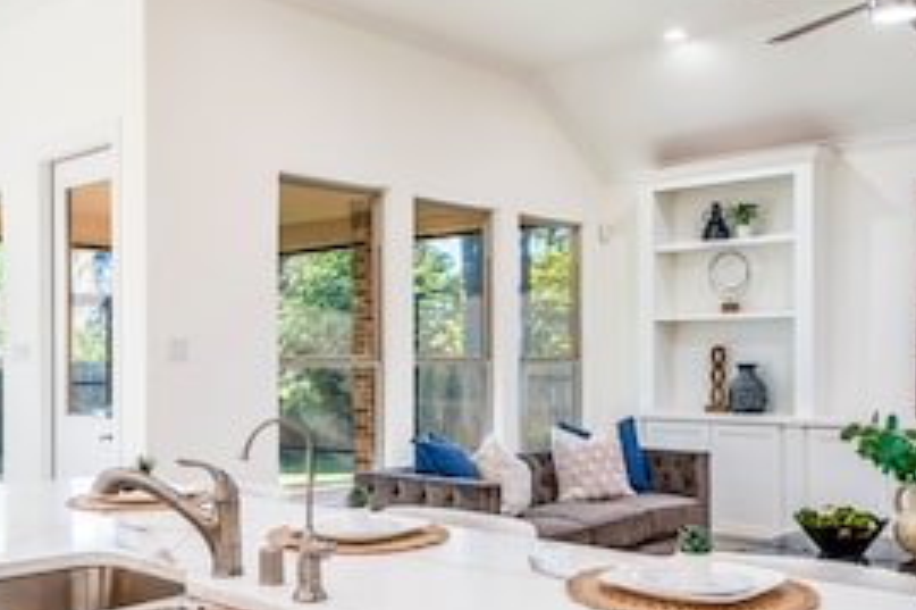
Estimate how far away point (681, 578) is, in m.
1.641
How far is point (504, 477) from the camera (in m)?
4.961
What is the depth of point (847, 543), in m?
3.586
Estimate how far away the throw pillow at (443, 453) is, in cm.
479.7
